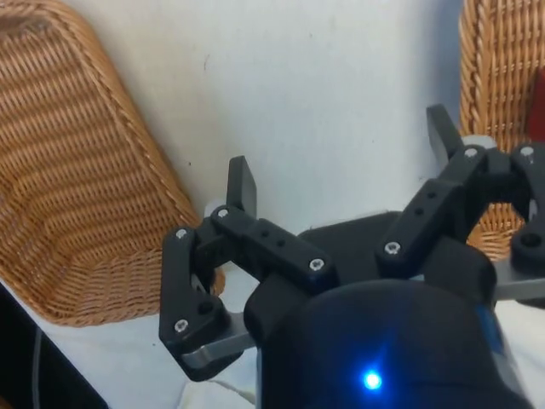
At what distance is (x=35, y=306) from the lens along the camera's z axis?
19.00 inches

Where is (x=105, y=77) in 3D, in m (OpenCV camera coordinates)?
(-0.105, -0.085, 0.324)

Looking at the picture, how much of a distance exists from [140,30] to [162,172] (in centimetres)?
10.0

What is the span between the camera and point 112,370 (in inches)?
26.69

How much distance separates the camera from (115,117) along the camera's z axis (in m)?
0.34

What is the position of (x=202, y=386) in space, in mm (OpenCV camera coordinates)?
(-96, 229, 692)

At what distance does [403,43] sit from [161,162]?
192 mm

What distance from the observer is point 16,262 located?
46.6 cm

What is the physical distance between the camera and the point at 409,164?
44.1 cm

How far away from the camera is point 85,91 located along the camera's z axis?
0.39 metres

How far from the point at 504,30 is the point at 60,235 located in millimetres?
411

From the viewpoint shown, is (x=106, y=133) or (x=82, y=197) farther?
(x=82, y=197)

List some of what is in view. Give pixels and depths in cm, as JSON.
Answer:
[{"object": "basket", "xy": [69, 153], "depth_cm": 43.1}]

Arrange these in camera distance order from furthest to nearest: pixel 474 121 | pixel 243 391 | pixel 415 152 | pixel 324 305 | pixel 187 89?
pixel 243 391, pixel 415 152, pixel 187 89, pixel 474 121, pixel 324 305

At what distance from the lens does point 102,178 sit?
1.467 ft

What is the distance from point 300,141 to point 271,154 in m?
0.03

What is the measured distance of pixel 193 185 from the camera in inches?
18.15

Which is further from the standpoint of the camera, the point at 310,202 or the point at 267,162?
the point at 310,202
